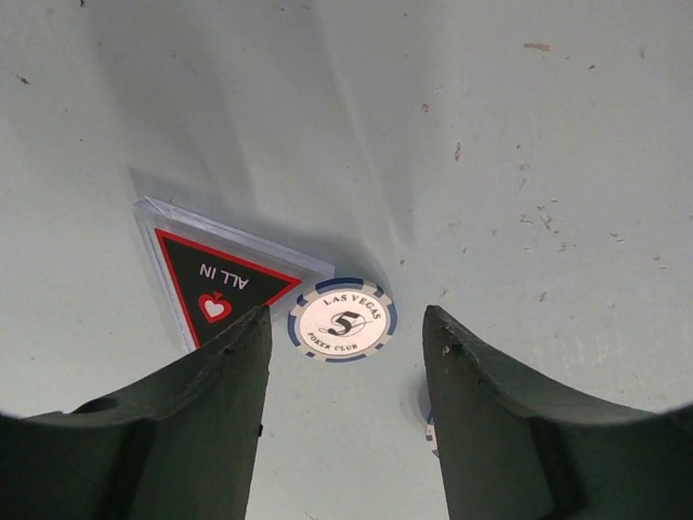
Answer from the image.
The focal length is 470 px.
Depth reading at the triangle?
Around 6.5 inches.
Fingertips: closer than 1.5 inches to the blue-and-white chip seen at 344,314?
Yep.
Which way, and how far, should the hand shift sideways to be centered on the triangle?
Left: 1.7 inches.
